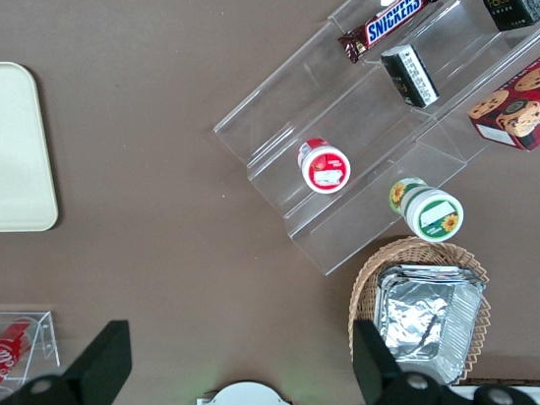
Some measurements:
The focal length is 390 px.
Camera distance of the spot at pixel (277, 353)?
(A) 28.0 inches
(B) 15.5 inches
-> A
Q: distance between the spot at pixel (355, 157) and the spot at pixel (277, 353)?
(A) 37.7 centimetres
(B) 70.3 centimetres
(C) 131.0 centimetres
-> A
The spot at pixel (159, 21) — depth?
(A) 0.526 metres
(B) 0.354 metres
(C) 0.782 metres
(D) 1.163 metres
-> A
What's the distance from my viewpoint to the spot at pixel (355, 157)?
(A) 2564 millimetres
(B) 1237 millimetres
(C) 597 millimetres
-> C
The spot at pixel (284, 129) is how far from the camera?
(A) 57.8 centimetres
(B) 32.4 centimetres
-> A
